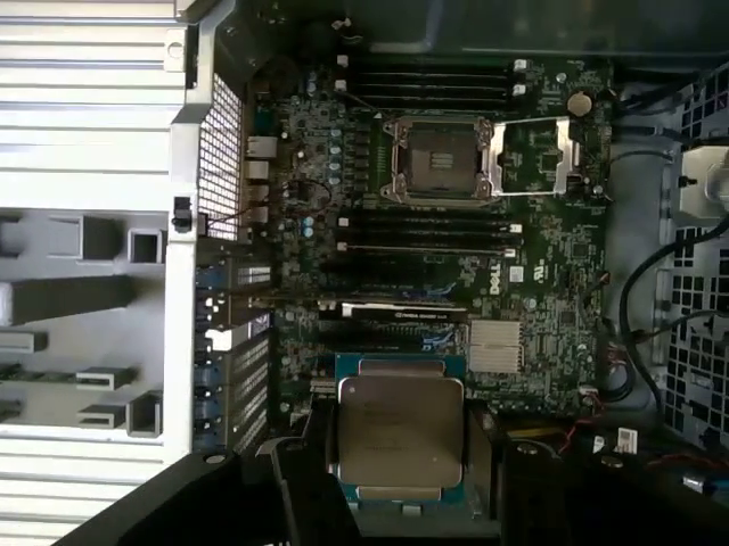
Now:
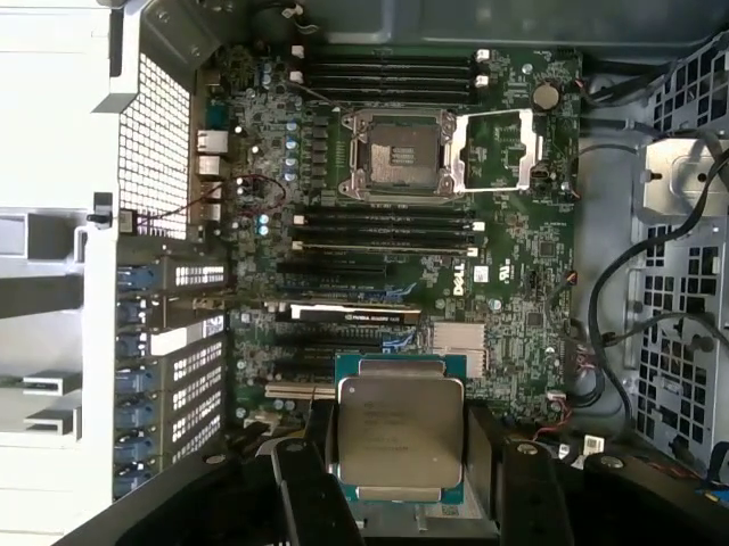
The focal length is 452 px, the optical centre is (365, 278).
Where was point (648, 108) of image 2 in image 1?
[676, 115]
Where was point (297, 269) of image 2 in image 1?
[340, 269]
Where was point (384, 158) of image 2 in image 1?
[424, 163]
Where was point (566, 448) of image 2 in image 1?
[601, 440]
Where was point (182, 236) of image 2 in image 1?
[235, 237]
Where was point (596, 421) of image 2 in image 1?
[627, 415]
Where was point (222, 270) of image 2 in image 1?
[269, 270]
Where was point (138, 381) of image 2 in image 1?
[206, 375]
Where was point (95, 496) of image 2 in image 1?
hidden
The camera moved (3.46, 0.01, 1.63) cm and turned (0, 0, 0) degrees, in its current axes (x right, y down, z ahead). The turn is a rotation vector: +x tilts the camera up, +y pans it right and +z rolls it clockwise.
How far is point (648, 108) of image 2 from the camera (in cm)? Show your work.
In image 1: (676, 115)
Lens distortion: small
Corrected for the turn = (676, 115) rotated by (0, 0, 0) degrees = (676, 115)
Shift in x = 676 - 648 = 28 px
Pixels from centre = 676 - 365 = 311 px
Depth = (focal length * move right - pixels from centre * move ahead) / shift = (452 * 3.46 - 311 * 1.63) / 28 = (1563.92 - 506.93) / 28 = 1056.99 / 28 = 37.7 cm
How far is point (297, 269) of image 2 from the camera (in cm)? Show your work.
In image 1: (340, 269)
Lens distortion: small
Corrected for the turn = (340, 269) rotated by (0, 0, 0) degrees = (340, 269)
Shift in x = 340 - 297 = 43 px
Pixels from centre = 340 - 365 = -25 px
Depth = (focal length * move right - pixels from centre * move ahead) / shift = (452 * 3.46 - (-25) * 1.63) / 43 = (1563.92 - (-40.75)) / 43 = 1604.67 / 43 = 37.3 cm
